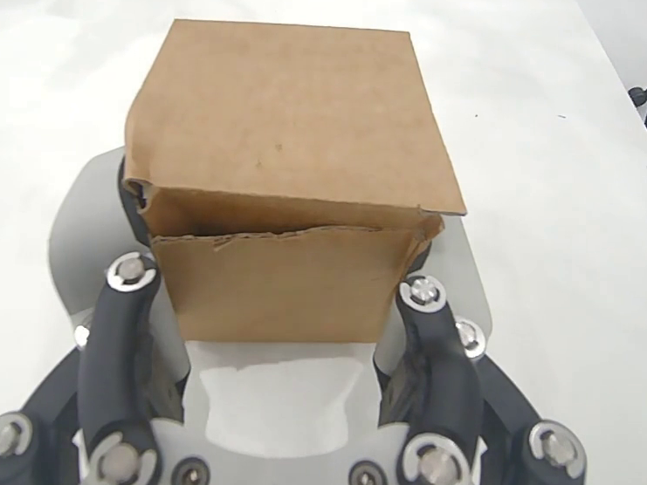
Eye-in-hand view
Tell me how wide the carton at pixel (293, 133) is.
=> 7.7 cm
